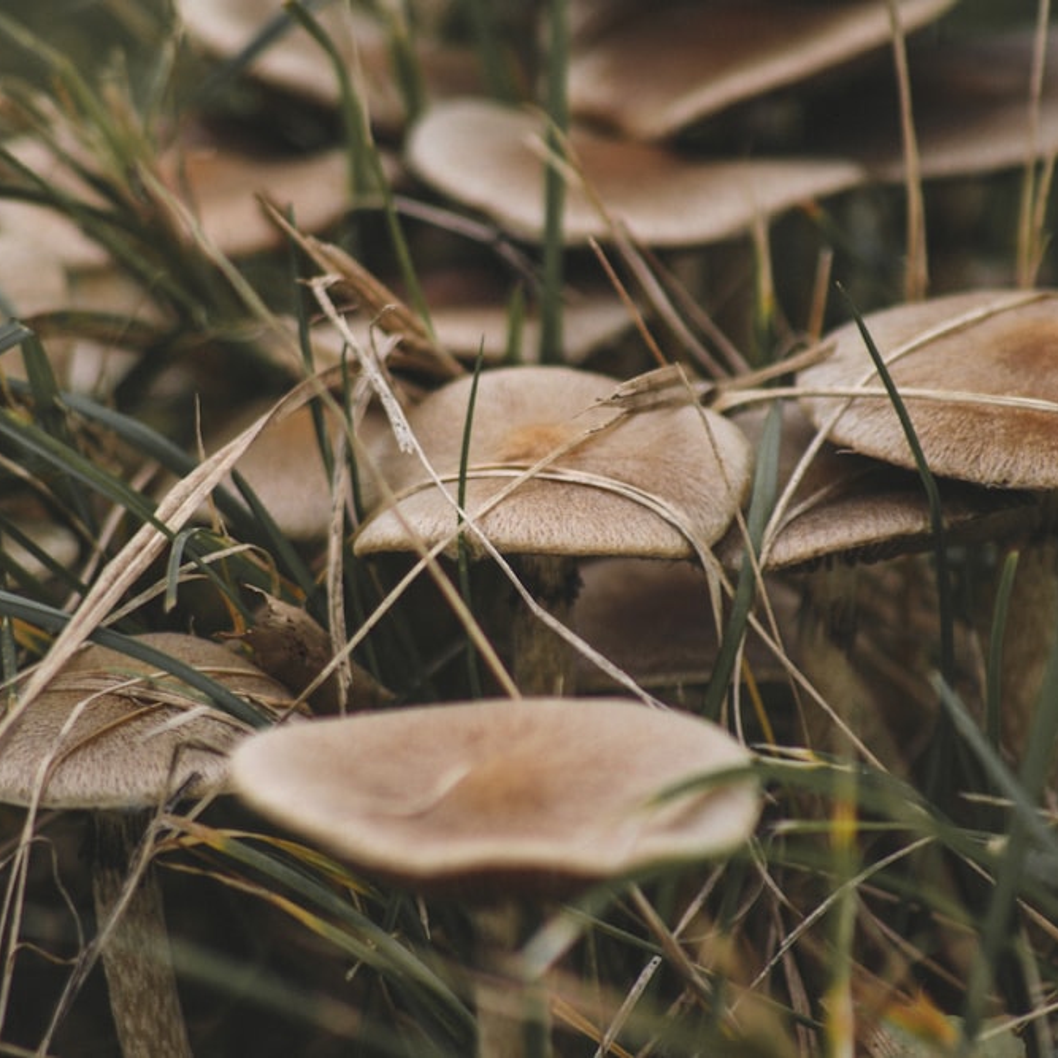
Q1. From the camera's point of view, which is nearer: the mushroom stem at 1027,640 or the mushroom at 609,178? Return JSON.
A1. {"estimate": "mushroom stem"}

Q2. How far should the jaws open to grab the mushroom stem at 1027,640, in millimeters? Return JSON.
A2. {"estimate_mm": 6}

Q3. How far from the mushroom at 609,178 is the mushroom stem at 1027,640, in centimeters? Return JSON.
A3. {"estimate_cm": 9.8}

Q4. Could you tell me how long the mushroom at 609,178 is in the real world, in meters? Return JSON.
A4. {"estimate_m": 0.067}

